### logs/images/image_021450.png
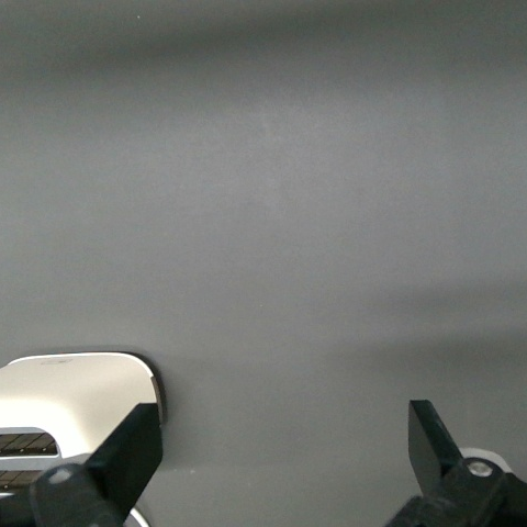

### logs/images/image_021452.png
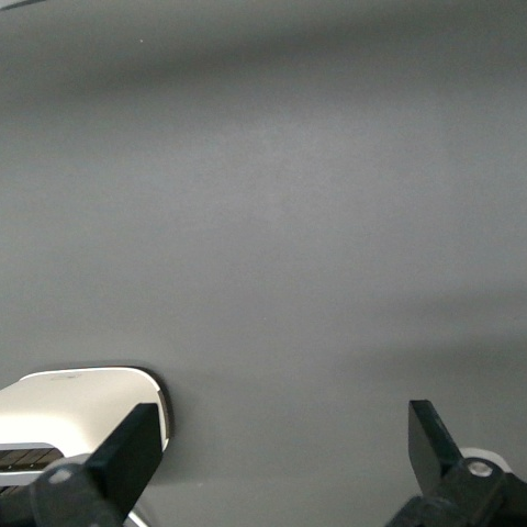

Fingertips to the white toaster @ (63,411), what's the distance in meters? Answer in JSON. {"estimate_m": 0.399}
